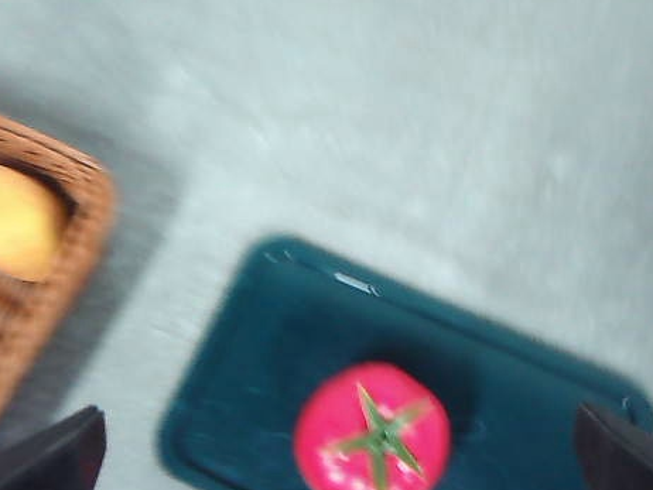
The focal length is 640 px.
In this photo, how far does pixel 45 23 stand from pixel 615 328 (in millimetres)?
446

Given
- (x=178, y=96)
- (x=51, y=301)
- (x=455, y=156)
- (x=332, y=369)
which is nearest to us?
(x=51, y=301)

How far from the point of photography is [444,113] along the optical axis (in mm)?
437

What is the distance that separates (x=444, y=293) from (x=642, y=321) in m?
0.120

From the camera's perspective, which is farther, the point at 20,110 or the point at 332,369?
the point at 20,110

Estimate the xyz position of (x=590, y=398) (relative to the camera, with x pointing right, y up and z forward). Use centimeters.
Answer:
(15.5, -9.1, 37.0)

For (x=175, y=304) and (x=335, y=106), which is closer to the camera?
(x=175, y=304)

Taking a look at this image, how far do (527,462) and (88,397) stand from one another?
268mm

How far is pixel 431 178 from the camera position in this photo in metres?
0.423

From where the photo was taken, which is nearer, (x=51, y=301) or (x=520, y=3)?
(x=51, y=301)

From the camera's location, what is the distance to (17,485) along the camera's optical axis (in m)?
0.094

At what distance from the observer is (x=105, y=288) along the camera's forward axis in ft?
1.366

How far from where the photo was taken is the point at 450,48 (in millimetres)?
451

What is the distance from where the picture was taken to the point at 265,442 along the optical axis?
377mm

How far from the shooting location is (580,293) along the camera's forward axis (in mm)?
392

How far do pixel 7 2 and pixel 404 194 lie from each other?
33.0 cm

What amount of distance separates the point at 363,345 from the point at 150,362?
0.135 metres

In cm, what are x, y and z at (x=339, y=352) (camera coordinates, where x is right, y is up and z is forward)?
(0.8, -6.7, 39.1)

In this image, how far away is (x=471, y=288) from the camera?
0.398m

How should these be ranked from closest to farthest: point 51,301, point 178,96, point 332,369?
point 51,301
point 332,369
point 178,96

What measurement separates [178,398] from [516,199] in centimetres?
24.8

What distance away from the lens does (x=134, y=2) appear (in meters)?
0.480

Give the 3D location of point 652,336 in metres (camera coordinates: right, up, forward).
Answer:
(0.197, -0.056, 0.381)
